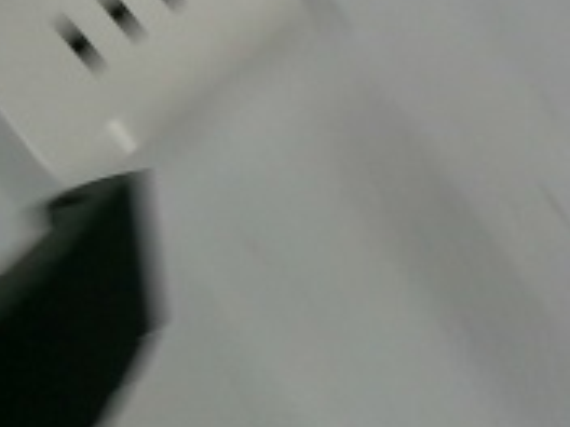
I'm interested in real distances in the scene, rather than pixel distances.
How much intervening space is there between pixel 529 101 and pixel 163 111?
0.11 metres

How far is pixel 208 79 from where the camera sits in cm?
19.4

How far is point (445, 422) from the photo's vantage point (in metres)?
0.21

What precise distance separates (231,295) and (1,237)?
0.247 ft

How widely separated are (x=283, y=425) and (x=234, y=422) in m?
0.01

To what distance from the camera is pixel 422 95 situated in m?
0.21

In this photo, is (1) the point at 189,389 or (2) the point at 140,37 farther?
(1) the point at 189,389

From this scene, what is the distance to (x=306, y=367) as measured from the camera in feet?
0.71

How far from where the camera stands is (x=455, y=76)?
0.690 ft

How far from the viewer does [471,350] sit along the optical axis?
20.9cm

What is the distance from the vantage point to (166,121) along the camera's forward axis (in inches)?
7.70

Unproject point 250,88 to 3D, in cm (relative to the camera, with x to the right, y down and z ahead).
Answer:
(-1.0, -3.9, 22.0)

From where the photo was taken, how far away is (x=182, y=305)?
22.4cm

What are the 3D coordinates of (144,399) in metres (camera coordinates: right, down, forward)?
(-0.042, 0.056, 0.226)

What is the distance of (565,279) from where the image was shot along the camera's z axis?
204 mm

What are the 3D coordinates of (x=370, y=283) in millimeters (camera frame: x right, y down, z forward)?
(27, 21, 214)

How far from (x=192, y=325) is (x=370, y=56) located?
0.10 m

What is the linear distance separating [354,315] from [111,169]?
0.269 ft

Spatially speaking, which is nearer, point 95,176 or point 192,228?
point 95,176
